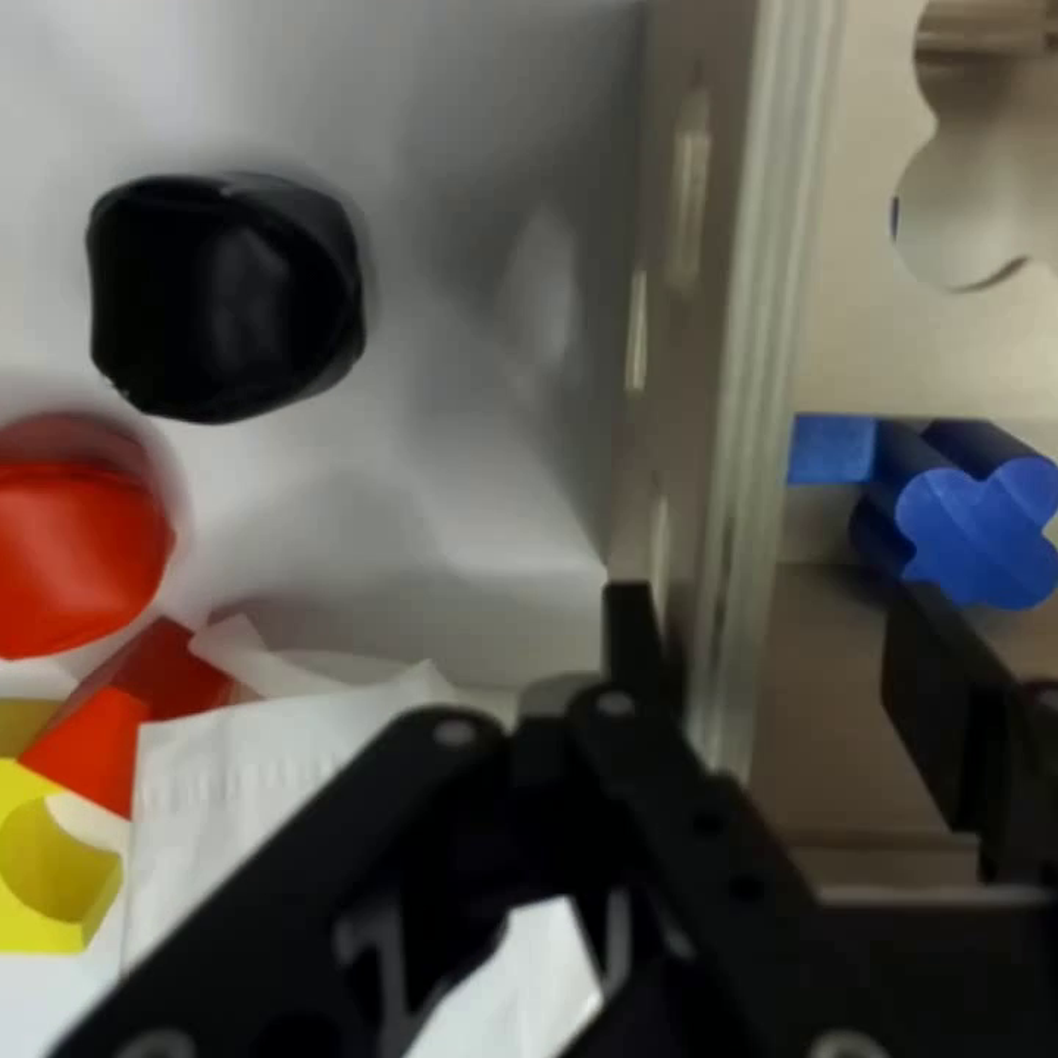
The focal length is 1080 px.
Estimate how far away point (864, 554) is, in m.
0.27
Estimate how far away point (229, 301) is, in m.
0.21
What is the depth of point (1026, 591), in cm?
25.0
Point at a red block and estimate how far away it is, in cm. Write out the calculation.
Position in the image: (36, 545)
Endpoints: (29, 657), (32, 459)
Span in the image = √((32 - 29)² + (657 - 459)²) = 198 px
Actual span ≈ 4.6 cm
Distance = focal length · actual span / span in the image = 1080 · 4.6 / 198 = 25.1 cm
